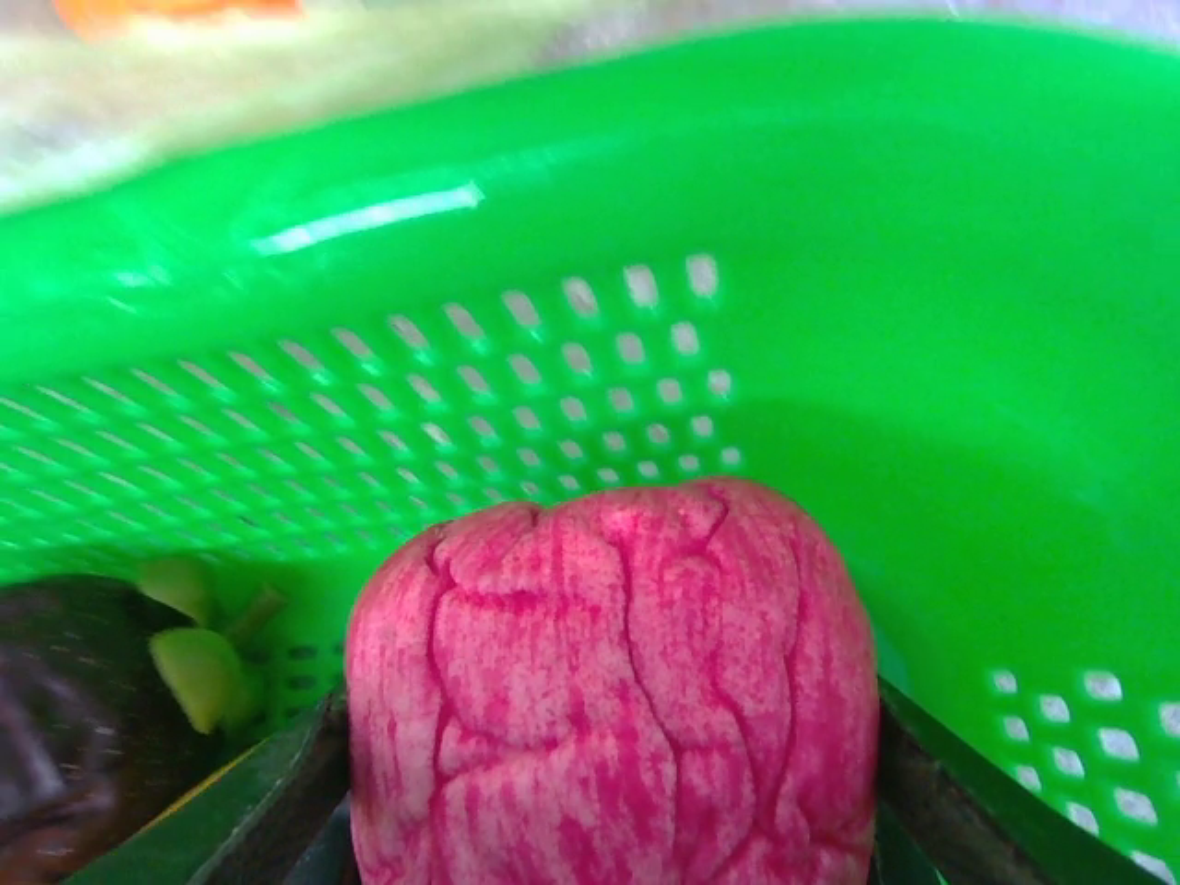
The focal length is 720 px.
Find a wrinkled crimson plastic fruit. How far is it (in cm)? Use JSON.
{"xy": [611, 646], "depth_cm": 6.6}
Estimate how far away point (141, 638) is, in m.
0.131
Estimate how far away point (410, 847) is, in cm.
6.7
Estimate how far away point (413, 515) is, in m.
0.136
